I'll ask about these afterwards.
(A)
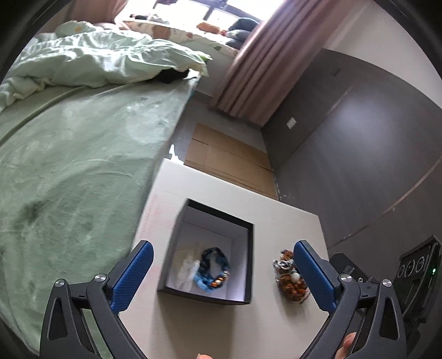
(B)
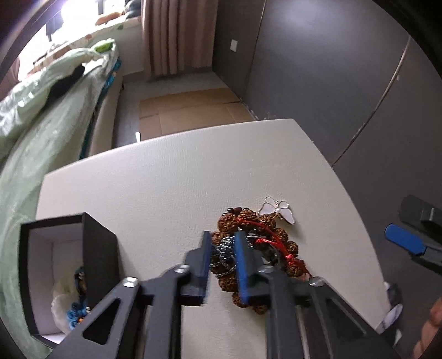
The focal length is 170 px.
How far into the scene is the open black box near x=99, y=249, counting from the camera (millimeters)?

~101 mm

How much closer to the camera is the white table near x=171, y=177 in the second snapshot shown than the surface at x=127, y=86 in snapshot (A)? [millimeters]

210 mm

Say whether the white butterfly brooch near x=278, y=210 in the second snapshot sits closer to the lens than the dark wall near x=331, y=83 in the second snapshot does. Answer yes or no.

yes

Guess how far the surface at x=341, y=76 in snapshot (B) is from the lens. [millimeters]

~363 mm

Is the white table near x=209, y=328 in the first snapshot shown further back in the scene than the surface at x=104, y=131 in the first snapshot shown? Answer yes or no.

no

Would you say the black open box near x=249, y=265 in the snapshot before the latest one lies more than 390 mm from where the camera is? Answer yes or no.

no

